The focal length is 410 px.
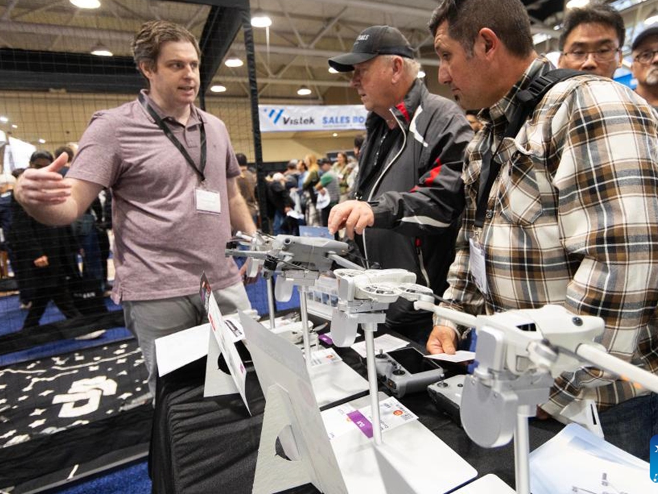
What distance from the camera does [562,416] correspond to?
0.70 m

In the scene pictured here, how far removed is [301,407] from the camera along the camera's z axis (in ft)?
1.71

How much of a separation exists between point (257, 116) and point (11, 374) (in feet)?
7.91

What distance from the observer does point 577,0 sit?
650cm

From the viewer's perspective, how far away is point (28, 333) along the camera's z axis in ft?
9.19

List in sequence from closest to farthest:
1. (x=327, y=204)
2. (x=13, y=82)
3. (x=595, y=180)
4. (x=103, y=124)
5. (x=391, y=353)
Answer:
(x=595, y=180) → (x=391, y=353) → (x=103, y=124) → (x=13, y=82) → (x=327, y=204)

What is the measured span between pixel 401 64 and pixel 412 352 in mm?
976

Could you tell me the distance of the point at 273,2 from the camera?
7.08 meters

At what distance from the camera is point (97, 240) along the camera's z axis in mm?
3840

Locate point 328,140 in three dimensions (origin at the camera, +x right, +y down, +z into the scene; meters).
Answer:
(-0.04, -3.65, 14.25)

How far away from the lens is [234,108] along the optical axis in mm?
3511

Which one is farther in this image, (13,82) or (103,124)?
(13,82)

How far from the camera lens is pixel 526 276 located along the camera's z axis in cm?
80

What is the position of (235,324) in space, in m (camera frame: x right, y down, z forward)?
(-0.29, 0.23, 1.24)

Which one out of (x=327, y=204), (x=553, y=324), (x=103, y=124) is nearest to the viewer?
(x=553, y=324)

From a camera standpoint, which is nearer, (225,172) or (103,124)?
(103,124)

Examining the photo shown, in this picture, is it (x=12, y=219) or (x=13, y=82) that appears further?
(x=12, y=219)

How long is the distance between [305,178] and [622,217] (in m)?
5.73

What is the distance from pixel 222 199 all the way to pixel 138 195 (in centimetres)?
30

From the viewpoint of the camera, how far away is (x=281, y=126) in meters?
7.53

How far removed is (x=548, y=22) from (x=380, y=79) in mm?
9203

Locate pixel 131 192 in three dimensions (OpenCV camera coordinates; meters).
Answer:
(-0.65, -0.18, 1.32)

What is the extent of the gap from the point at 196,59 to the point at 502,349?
1382 mm
